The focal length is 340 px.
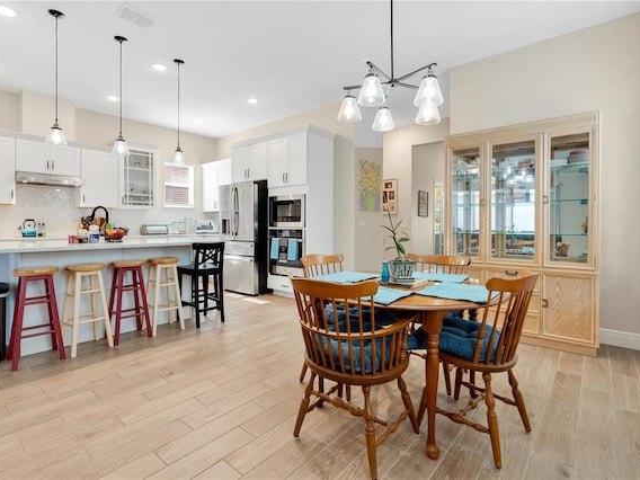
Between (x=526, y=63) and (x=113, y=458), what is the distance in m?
4.65

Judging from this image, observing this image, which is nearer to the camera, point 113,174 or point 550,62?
point 550,62

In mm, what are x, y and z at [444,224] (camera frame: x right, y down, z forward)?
(1387, -170, 3783)

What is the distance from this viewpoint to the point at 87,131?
5523 mm

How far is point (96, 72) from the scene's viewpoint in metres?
4.16

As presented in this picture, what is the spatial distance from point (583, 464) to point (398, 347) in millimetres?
1027

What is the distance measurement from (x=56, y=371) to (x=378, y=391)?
8.00ft

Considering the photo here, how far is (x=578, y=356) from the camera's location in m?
2.93

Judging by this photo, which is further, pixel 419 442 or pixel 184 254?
pixel 184 254

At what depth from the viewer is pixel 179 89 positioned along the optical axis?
4711 millimetres

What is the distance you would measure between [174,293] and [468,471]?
10.9 ft

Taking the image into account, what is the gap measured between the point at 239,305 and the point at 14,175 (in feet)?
11.3

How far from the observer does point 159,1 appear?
2865 mm

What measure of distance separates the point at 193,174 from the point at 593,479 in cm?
700

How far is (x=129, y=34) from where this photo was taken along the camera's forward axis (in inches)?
132

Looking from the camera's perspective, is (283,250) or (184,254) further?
(283,250)

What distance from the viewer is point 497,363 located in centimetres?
167

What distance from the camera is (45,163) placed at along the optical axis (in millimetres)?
4769

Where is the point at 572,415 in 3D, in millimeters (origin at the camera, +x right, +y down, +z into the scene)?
(1507, 1043, 2024)

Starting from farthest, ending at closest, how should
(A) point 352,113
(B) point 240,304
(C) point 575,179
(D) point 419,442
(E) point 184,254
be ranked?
(B) point 240,304 > (E) point 184,254 > (C) point 575,179 > (A) point 352,113 > (D) point 419,442

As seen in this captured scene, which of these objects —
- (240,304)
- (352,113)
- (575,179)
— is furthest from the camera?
(240,304)

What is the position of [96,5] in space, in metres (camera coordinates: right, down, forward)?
(-1.92, -2.02, 2.91)

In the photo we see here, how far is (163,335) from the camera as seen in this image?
138 inches
